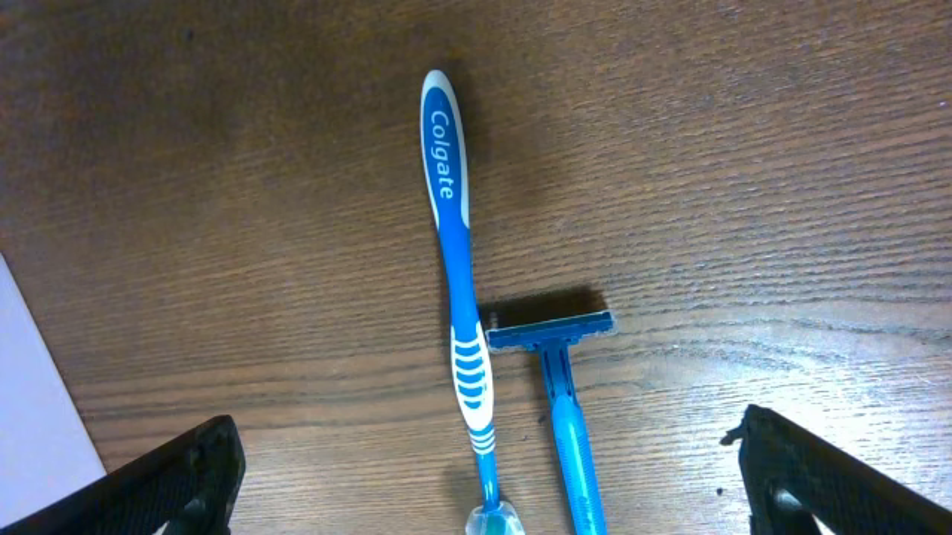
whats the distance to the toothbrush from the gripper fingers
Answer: 6.5 cm
